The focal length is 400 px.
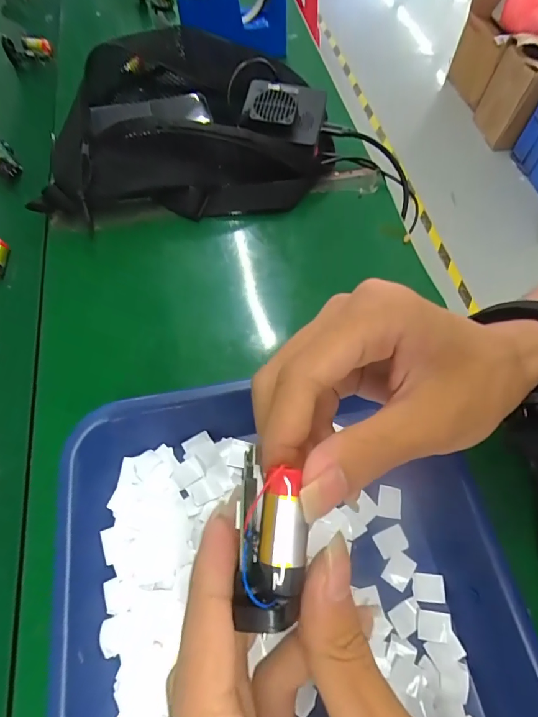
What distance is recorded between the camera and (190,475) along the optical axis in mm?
276

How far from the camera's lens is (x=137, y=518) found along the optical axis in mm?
260

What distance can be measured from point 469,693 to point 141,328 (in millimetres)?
416

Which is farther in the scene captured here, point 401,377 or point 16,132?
point 16,132

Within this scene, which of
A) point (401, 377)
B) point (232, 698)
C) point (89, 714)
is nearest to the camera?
point (232, 698)

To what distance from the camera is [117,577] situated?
243mm

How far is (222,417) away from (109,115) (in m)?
0.325

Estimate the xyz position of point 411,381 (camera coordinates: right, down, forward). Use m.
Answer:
(0.053, 0.008, 0.149)

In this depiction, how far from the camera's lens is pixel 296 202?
400 millimetres

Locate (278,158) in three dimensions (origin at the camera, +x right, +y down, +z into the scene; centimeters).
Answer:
(0.9, -19.1, 38.2)

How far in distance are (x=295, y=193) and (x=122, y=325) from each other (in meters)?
0.236

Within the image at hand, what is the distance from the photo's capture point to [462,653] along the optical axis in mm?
231

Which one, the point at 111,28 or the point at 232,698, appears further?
the point at 111,28

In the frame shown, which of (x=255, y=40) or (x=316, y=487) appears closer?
(x=316, y=487)

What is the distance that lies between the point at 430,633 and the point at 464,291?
48.89 inches

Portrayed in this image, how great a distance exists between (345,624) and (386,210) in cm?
37.1

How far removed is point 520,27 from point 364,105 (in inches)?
25.38

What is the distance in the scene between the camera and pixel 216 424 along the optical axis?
0.942ft

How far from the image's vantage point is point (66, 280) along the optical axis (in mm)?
409

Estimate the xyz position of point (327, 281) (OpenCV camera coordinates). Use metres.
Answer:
(0.057, -0.074, 0.390)

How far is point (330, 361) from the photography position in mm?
140

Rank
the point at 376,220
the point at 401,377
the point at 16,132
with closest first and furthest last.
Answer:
1. the point at 401,377
2. the point at 376,220
3. the point at 16,132

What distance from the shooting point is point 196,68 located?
1.305 feet
